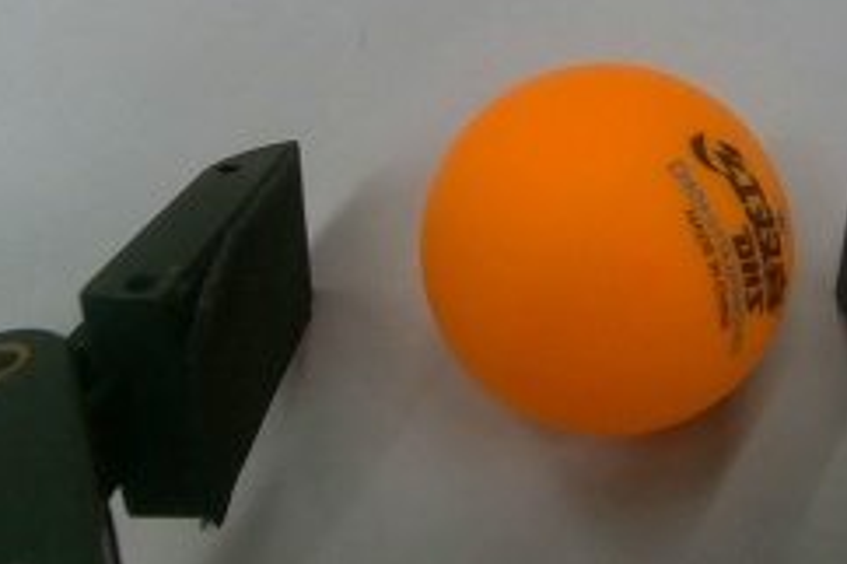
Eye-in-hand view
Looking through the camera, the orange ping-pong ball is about 0.067 m away.
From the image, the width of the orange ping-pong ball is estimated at 0.036 m.
